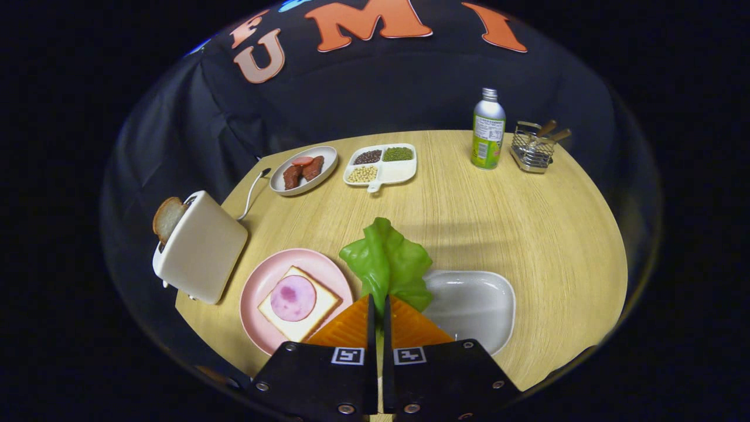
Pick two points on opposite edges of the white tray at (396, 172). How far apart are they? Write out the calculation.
Real size ≈ 16.4 cm
Edges: (343, 173), (416, 163)
Apparent size = √((416 − 343)² + (173 − 163)²) = 74 px
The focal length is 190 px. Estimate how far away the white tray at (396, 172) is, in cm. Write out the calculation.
Distance from the camera = focal length × real size / apparent size = 190 × 16.4 / 74 = 42.1 cm
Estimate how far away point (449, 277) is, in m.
0.21
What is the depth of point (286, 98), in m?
0.59
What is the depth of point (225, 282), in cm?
27.9
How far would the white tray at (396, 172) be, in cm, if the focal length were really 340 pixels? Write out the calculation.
Distance from the camera = focal length × real size / apparent size = 340 × 16.4 / 74 = 75.4 cm
